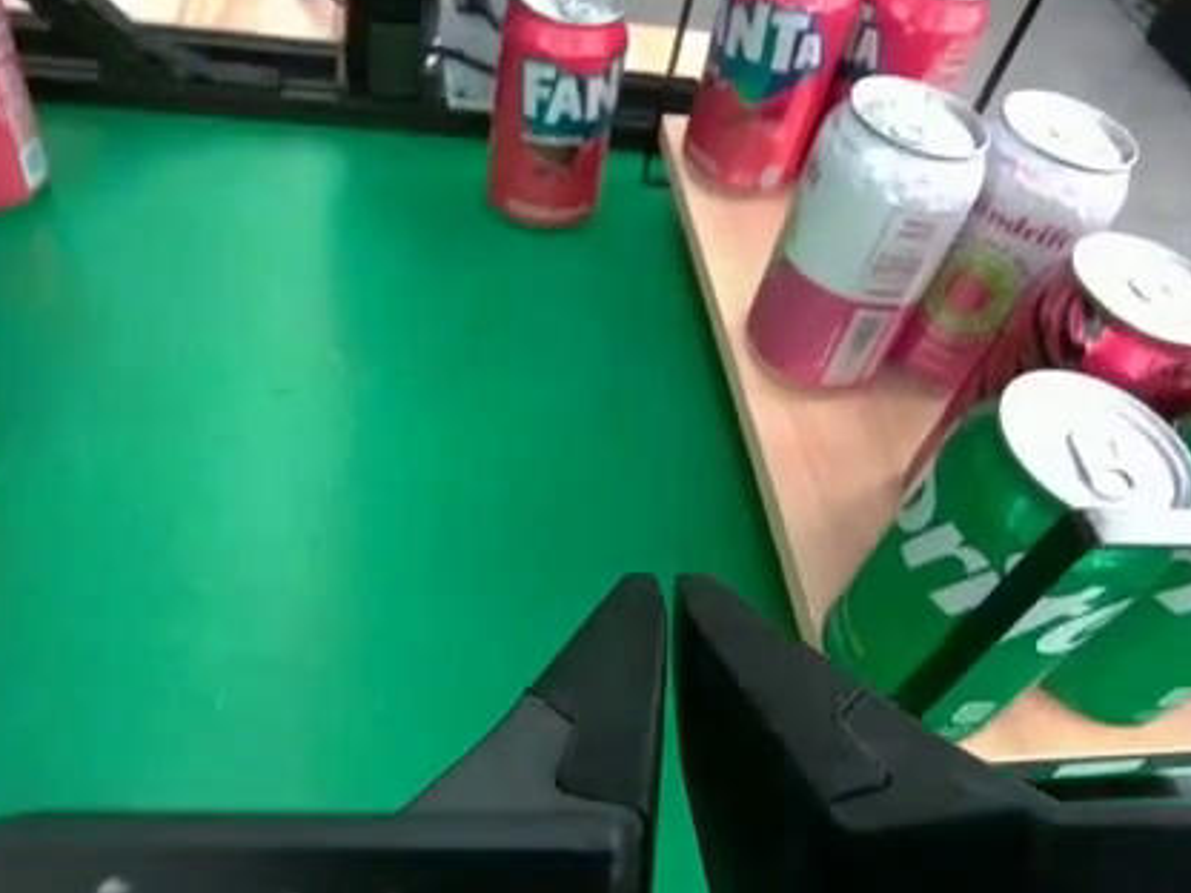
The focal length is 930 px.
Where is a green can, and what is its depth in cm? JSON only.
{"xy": [1063, 450], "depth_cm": 23.6}
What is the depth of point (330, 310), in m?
0.459
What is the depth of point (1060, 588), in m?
0.230
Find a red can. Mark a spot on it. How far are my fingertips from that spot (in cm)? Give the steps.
Where the fingertips would meet: at (685, 619), depth ≈ 10.9 cm
Red can: at (565, 27), depth ≈ 44.8 cm
Ahead = object depth − fingertip depth = 44.8 − 10.9 = 33.9 cm
Right of the fingertips ≈ -2.5 cm
Down from the fingertips ≈ -22.8 cm
Straight-line distance = √(ahead² + right² + down²) = √(33.9² + (-2.5)² + (-22.8)²) = 40.9 cm
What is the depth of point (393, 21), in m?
0.529
